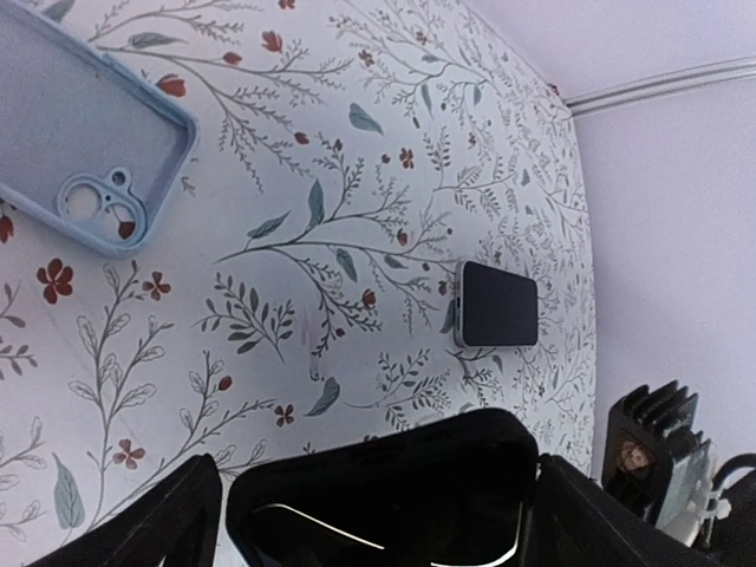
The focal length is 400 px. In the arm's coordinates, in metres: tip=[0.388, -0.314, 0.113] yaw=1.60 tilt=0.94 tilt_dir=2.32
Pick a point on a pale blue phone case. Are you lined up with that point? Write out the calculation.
Pale blue phone case: pixel (96, 144)
Spot straight below the gripper: (375, 481)
Gap right in the picture ~ -0.062 m
Gap up in the picture ~ 0.114 m
Picture right, in the arm's axes = (cos(yaw), sin(yaw)) = (cos(1.60), sin(1.60)) = (-0.029, 1.000)
Picture up, in the arm's axes = (-sin(yaw), cos(yaw)) = (-1.000, -0.029)
Move = gap right * picture right + gap up * picture up = -0.062 * (-0.029, 1.000) + 0.114 * (-1.000, -0.029) = (-0.112, -0.065) m
Target = tip + move = (0.388, -0.314) + (-0.112, -0.065) = (0.276, -0.379) m
Length of the move = sqrt((-0.112)**2 + (-0.065)**2) = 0.129 m
Lined up (within 0.02 m)? 0.129 >= 0.02, so no
